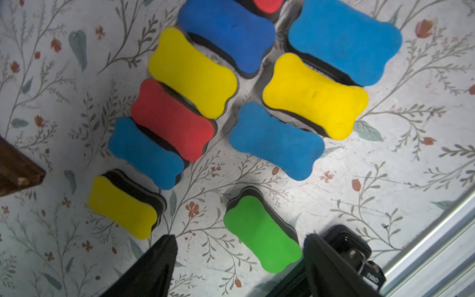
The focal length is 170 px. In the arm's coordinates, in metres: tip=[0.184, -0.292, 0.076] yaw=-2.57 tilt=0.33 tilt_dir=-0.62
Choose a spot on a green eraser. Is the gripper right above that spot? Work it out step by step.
Green eraser: at (251, 220)
Spot straight below the gripper: (244, 201)
Gap right in the picture: about 0.006 m
Gap up in the picture: about -0.016 m
Picture right, in the arm's axes = (cos(yaw), sin(yaw)) = (cos(-2.57), sin(-2.57)) = (-0.841, -0.541)
Picture up, in the arm's axes = (-sin(yaw), cos(yaw)) = (0.541, -0.841)
Move = gap right * picture right + gap up * picture up = 0.006 * (-0.841, -0.541) + (-0.016) * (0.541, -0.841) = (-0.014, 0.010) m
Goal = tip + move = (0.184, -0.292) + (-0.014, 0.010) = (0.170, -0.282) m
Length of the move = sqrt((-0.014)^2 + 0.010^2) = 0.017 m
Lined up (within 0.02 m)? 0.017 < 0.02, so yes
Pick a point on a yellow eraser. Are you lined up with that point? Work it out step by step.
Yellow eraser: at (300, 92)
Spot straight below the gripper: (244, 201)
Gap right in the picture: about 0.040 m
Gap up in the picture: about 0.082 m
Picture right, in the arm's axes = (cos(yaw), sin(yaw)) = (cos(-2.57), sin(-2.57)) = (-0.841, -0.541)
Picture up, in the arm's axes = (-sin(yaw), cos(yaw)) = (0.541, -0.841)
Move = gap right * picture right + gap up * picture up = 0.040 * (-0.841, -0.541) + 0.082 * (0.541, -0.841) = (0.011, -0.091) m
Goal = tip + move = (0.184, -0.292) + (0.011, -0.091) = (0.195, -0.383) m
Length of the move = sqrt(0.011^2 + (-0.091)^2) = 0.092 m
Lined up (within 0.02 m)? 0.092 >= 0.02, so no
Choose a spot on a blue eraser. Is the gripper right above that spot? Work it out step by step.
Blue eraser: at (271, 139)
Spot straight below the gripper: (244, 201)
Gap right in the picture: about 0.021 m
Gap up in the picture: about 0.051 m
Picture right, in the arm's axes = (cos(yaw), sin(yaw)) = (cos(-2.57), sin(-2.57)) = (-0.841, -0.541)
Picture up, in the arm's axes = (-sin(yaw), cos(yaw)) = (0.541, -0.841)
Move = gap right * picture right + gap up * picture up = 0.021 * (-0.841, -0.541) + 0.051 * (0.541, -0.841) = (0.010, -0.054) m
Goal = tip + move = (0.184, -0.292) + (0.010, -0.054) = (0.194, -0.346) m
Length of the move = sqrt(0.010^2 + (-0.054)^2) = 0.055 m
Lined up (within 0.02 m)? 0.055 >= 0.02, so no
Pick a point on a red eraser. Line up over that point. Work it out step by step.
Red eraser: at (185, 129)
Spot straight below the gripper: (244, 201)
Gap right in the picture: about -0.047 m
Gap up in the picture: about 0.058 m
Picture right, in the arm's axes = (cos(yaw), sin(yaw)) = (cos(-2.57), sin(-2.57)) = (-0.841, -0.541)
Picture up, in the arm's axes = (-sin(yaw), cos(yaw)) = (0.541, -0.841)
Move = gap right * picture right + gap up * picture up = -0.047 * (-0.841, -0.541) + 0.058 * (0.541, -0.841) = (0.071, -0.023) m
Goal = tip + move = (0.184, -0.292) + (0.071, -0.023) = (0.255, -0.315) m
Length of the move = sqrt(0.071^2 + (-0.023)^2) = 0.075 m
Lined up before the move (within 0.02 m)? 0.075 >= 0.02, so no
